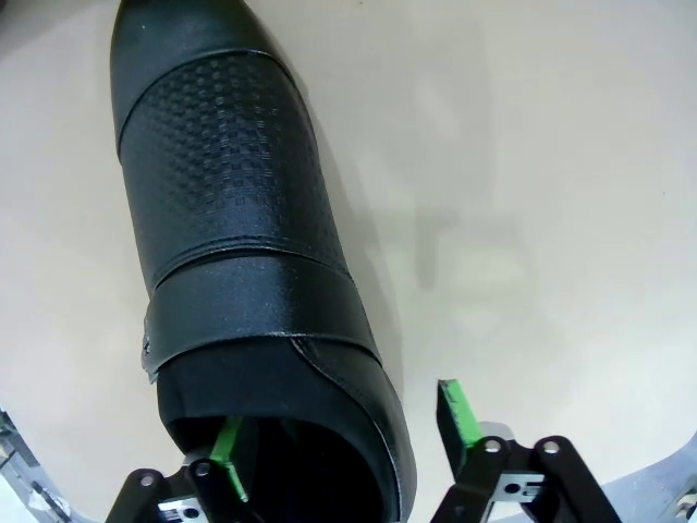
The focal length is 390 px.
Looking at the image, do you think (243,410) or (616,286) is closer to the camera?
(243,410)

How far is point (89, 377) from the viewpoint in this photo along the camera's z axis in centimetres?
22.1

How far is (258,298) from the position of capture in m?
0.097

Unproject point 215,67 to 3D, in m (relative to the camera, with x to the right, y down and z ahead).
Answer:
(-0.044, -0.069, 0.115)

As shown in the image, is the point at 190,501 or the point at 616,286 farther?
the point at 616,286

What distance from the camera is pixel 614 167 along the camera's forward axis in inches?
6.31

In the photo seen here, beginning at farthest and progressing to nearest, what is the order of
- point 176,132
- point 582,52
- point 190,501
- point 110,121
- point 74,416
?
point 74,416, point 110,121, point 582,52, point 176,132, point 190,501

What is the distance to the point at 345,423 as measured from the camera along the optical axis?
0.101m

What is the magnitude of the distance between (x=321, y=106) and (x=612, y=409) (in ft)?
0.808

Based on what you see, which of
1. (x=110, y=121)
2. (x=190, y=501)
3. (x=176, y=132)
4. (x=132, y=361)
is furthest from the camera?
(x=132, y=361)

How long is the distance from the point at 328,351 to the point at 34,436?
13.47 inches

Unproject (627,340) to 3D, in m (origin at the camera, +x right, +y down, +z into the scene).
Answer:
(0.165, 0.039, 0.189)

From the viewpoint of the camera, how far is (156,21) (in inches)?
4.58

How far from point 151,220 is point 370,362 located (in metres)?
0.083

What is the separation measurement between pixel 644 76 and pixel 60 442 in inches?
18.84

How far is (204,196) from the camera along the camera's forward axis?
0.349ft

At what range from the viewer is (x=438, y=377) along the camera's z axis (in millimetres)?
201

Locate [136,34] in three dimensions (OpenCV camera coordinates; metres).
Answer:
(-0.083, -0.094, 0.119)

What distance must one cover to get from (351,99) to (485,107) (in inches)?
2.34

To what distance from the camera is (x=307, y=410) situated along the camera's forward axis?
0.095 meters

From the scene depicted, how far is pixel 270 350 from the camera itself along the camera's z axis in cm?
9.4

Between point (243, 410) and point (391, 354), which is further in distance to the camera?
point (391, 354)
